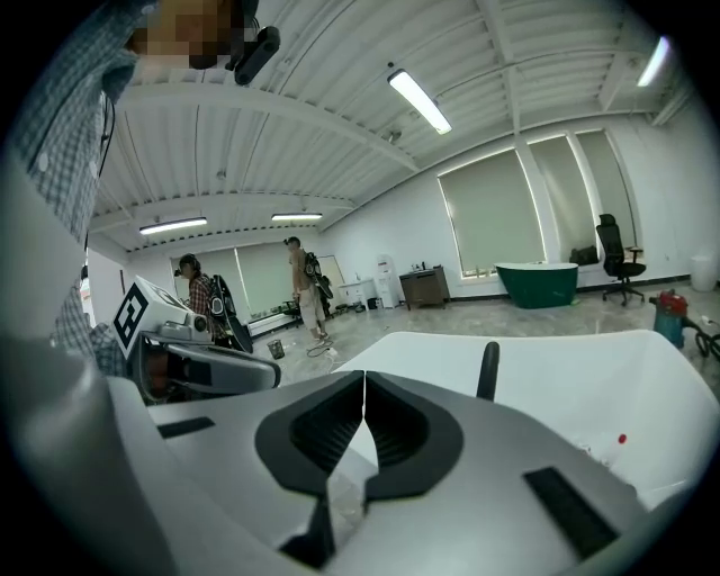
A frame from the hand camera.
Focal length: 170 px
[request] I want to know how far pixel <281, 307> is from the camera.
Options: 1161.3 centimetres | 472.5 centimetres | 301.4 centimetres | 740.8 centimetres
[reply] 472.5 centimetres
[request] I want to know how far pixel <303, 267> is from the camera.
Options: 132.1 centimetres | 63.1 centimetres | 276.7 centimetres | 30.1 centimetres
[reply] 276.7 centimetres
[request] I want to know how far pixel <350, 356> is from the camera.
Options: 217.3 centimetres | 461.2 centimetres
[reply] 217.3 centimetres
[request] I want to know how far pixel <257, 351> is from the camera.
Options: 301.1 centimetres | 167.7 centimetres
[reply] 301.1 centimetres
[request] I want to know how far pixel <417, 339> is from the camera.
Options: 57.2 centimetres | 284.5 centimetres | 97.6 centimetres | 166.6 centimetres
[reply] 97.6 centimetres
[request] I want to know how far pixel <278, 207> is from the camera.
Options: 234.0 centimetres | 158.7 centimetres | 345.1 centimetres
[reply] 345.1 centimetres
